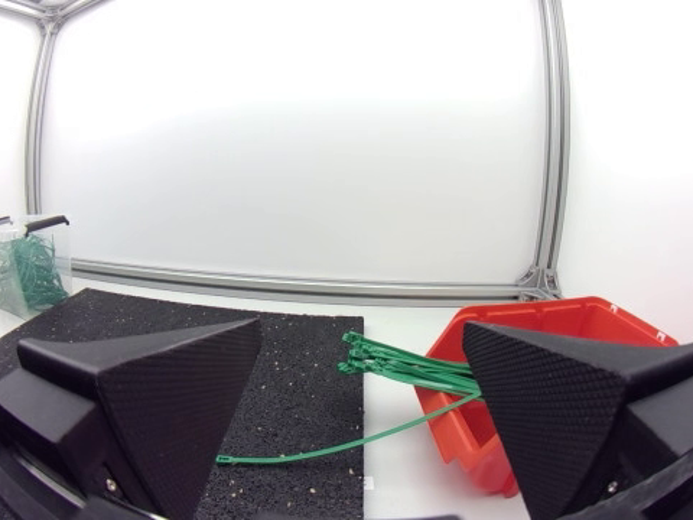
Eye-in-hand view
[INFO] estimated depth of the red box at pixel x=459, y=370: 11 in.
[INFO] depth reading for point x=240, y=91: 22 in.
[INFO] estimated depth of point x=546, y=116: 21 in.
[INFO] depth reading for point x=539, y=197: 23 in.
[INFO] est. distance point x=539, y=197 to the red box at pixel x=459, y=370: 19 in.
